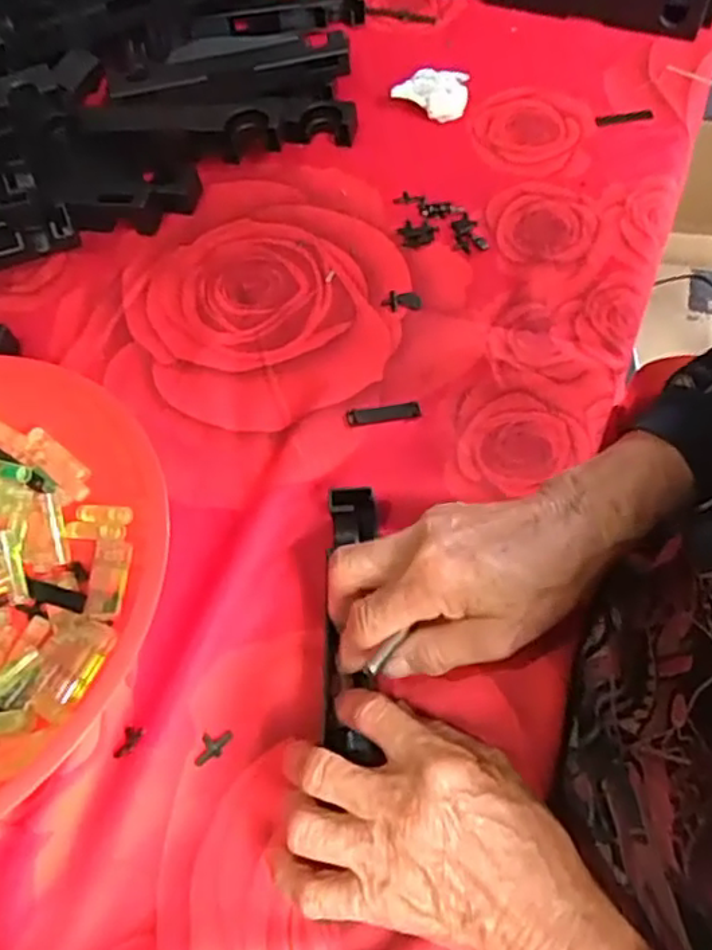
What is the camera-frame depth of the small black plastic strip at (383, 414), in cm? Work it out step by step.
Edge pixels: (346, 419), (421, 409)
Real size parallel to the image plane ~ 4.6 cm
Size in pixels = sqrt((421 - 346)**2 + (419 - 409)**2) = 76 px
Focal length ~ 770 px
Depth = focal length * real size / size in pixels = 770 * 4.6 / 76 = 46.6 cm
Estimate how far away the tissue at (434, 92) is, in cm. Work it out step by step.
Edge pixels: (390, 96), (469, 96)
Real size parallel to the image plane ~ 6.5 cm
Size in pixels = 469 - 390 = 79 px
Depth = focal length * real size / size in pixels = 770 * 6.5 / 79 = 63.4 cm
